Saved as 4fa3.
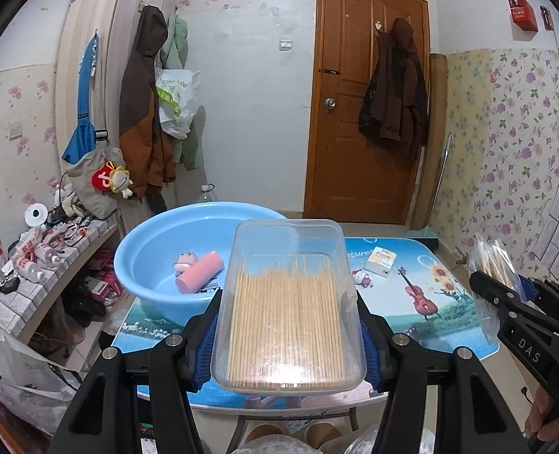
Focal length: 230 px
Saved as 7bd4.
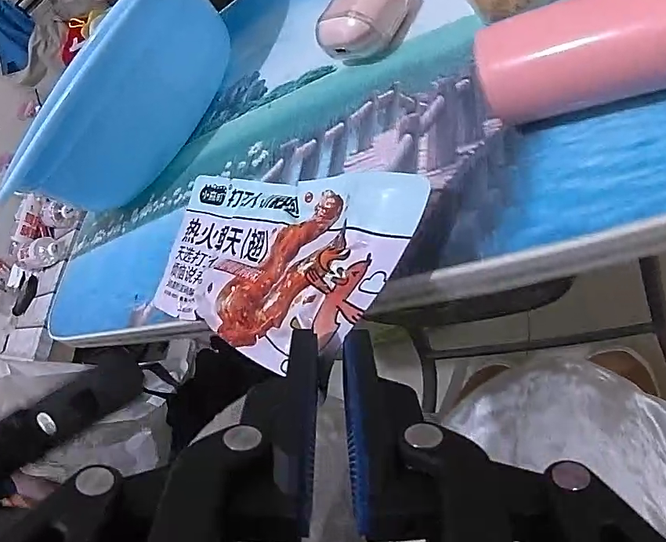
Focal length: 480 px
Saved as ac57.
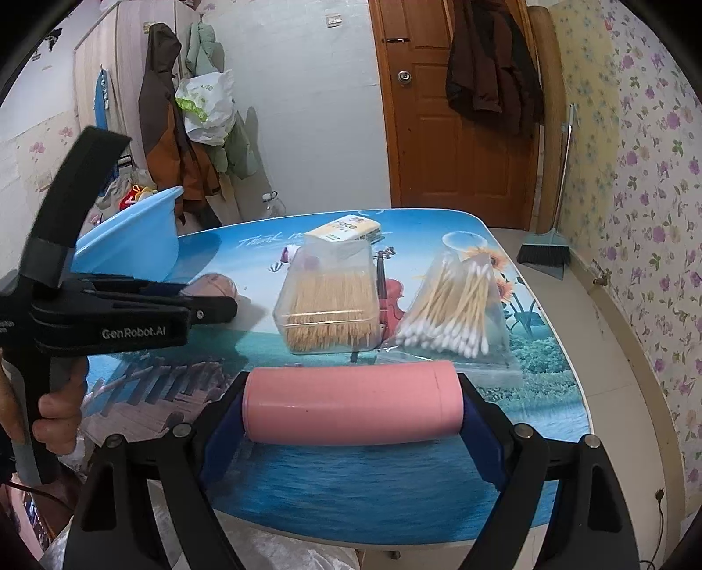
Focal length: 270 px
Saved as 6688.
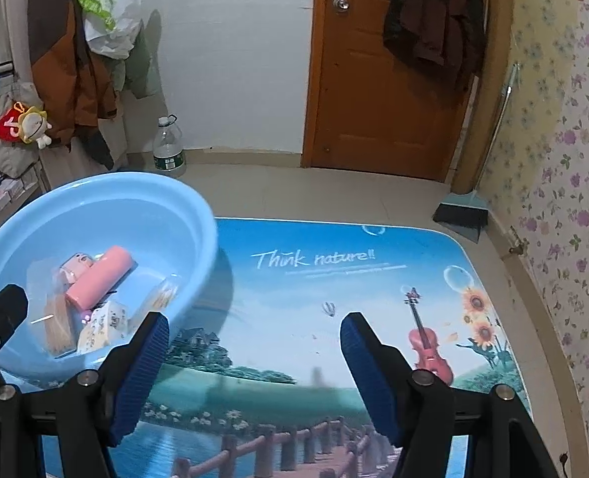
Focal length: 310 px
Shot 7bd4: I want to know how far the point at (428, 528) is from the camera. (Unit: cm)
7.1 centimeters

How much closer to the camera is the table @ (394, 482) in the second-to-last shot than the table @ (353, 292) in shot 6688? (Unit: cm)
24.2 centimeters

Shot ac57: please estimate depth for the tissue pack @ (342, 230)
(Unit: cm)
25.2 centimeters

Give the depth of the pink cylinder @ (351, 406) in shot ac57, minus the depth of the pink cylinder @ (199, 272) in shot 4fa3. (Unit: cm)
-24.4 centimeters

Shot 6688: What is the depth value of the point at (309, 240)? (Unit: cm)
39.6 centimeters

